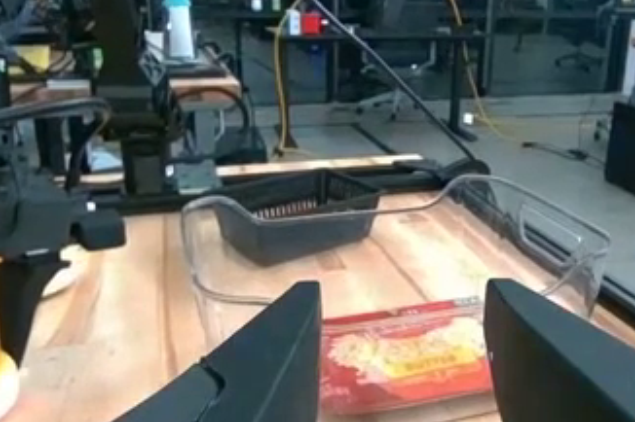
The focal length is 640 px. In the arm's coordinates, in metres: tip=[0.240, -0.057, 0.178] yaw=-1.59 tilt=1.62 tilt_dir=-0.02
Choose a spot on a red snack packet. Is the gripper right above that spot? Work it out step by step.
Red snack packet: pixel (402, 354)
Spot straight below the gripper: below the image
Gap right in the image ≈ 0.014 m
Gap up in the image ≈ 0.266 m
Image right, in the arm's axes = (cos(yaw), sin(yaw)) = (cos(-1.59), sin(-1.59)) = (-0.019, -1.000)
Image up, in the arm's axes = (-sin(yaw), cos(yaw)) = (1.000, -0.019)
Move = gap right · image right + gap up · image up = 0.014 · (-0.019, -1.000) + 0.266 · (1.000, -0.019) = (0.266, -0.019) m
New position = tip + move = (0.240, -0.057) + (0.266, -0.019) = (0.506, -0.076) m
Length of the move = √(0.266² + (-0.019)²) = 0.267 m
Lined up (within 0.02 m)? 0.267 ≥ 0.02, so no
